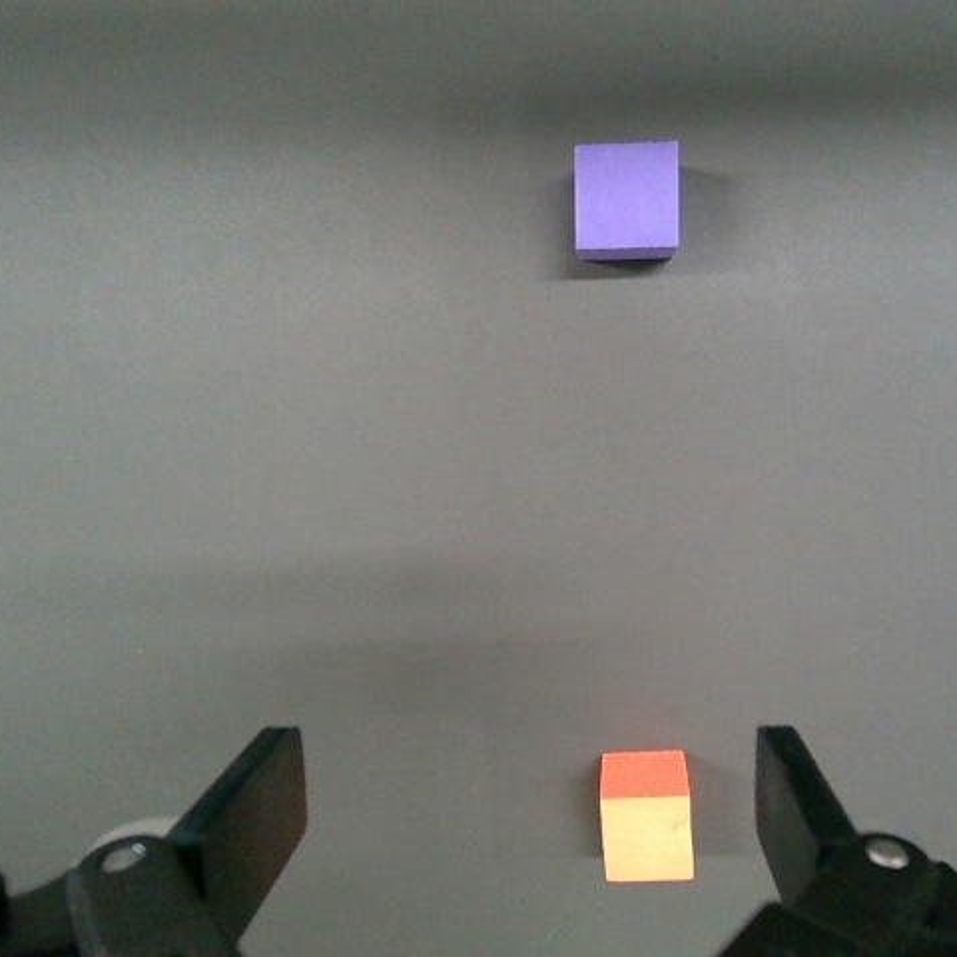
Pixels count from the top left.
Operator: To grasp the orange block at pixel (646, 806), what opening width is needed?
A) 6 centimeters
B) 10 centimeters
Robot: A
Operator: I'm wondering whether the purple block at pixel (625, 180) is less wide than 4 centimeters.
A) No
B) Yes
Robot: A
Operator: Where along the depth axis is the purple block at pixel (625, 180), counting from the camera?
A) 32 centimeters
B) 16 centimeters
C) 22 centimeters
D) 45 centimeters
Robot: D
